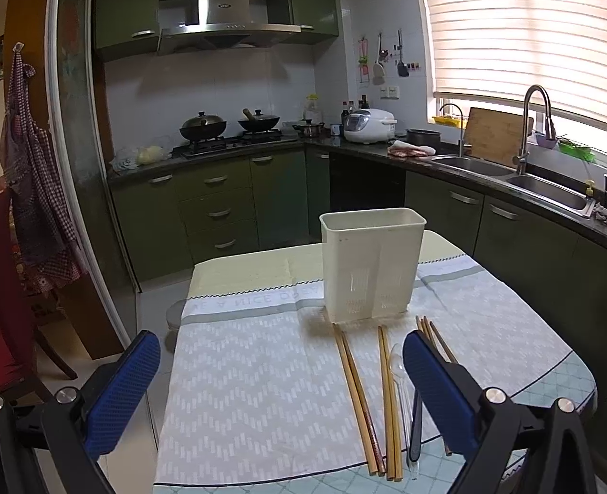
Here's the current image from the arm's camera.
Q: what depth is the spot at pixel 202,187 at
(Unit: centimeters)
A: 169.9cm.
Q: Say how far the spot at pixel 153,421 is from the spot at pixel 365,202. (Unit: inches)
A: 57.8in.
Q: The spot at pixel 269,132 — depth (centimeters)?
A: 205.6cm.
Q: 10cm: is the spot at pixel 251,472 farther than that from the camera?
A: Yes.
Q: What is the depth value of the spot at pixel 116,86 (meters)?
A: 1.577m.
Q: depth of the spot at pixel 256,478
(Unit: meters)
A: 0.227m.
